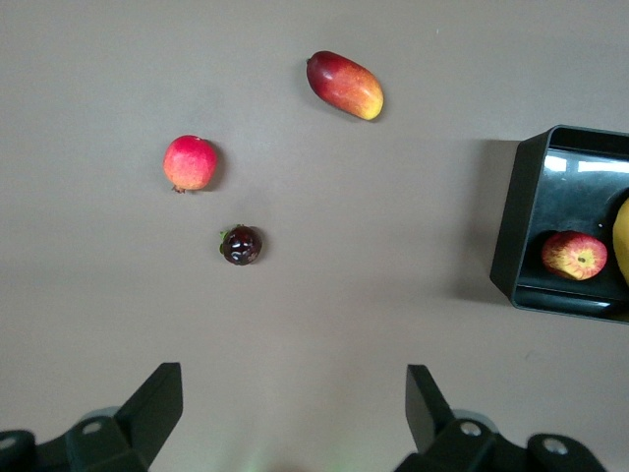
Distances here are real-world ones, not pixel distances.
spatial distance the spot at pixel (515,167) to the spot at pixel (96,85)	654mm
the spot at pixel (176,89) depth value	584mm
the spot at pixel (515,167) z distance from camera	566mm
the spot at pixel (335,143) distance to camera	585mm
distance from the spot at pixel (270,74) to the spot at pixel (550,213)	480mm
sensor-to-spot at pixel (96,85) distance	589mm
